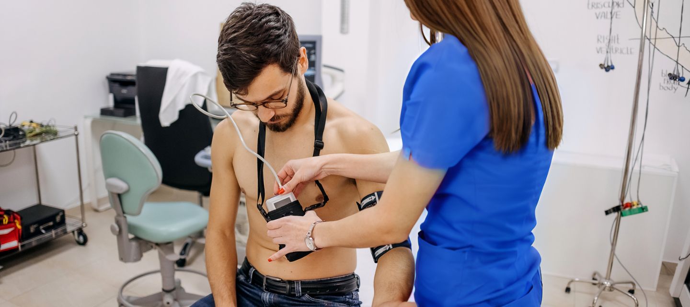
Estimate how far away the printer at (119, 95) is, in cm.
351.8
